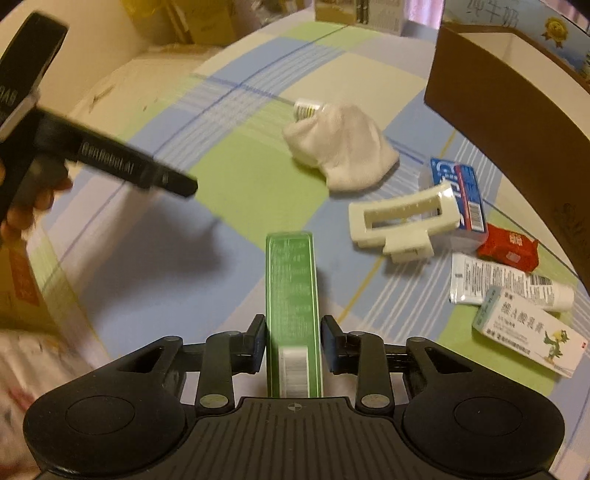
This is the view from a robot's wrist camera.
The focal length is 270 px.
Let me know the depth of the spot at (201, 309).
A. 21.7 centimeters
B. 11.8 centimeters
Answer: A.
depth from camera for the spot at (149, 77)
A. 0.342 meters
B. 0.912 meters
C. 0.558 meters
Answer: B.
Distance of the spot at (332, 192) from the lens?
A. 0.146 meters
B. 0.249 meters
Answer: B.
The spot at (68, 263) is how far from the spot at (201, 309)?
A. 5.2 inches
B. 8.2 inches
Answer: B.
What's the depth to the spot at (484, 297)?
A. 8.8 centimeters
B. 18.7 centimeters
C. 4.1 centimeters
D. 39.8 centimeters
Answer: B.
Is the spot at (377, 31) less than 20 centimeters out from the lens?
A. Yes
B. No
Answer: B.
